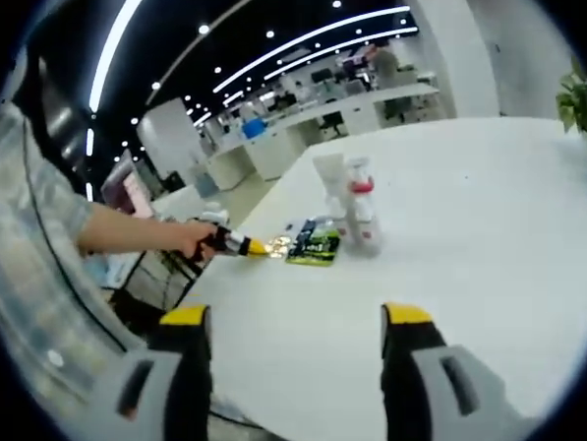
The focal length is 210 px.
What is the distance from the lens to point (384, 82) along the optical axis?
2.53 meters

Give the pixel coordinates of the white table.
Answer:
(493, 208)

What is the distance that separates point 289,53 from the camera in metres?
4.45

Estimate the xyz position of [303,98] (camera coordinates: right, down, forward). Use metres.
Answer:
(0.273, -3.498, 5.193)

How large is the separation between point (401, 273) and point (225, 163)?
369.2cm

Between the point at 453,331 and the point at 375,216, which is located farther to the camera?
the point at 375,216

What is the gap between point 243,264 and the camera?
0.51m

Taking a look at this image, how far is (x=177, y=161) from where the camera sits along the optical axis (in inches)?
149.78

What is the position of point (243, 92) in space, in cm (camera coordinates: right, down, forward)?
(-141.5, -357.2, 481.9)

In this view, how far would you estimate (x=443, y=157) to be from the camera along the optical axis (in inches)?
19.54

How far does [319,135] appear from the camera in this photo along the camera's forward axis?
3.22m

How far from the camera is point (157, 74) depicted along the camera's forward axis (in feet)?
7.77

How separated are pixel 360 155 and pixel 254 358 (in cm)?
75.5

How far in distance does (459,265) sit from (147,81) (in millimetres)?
4416

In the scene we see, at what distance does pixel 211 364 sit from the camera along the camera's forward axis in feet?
0.96

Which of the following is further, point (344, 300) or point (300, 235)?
point (300, 235)

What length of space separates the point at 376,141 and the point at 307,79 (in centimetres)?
542.6

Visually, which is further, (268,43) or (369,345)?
(268,43)
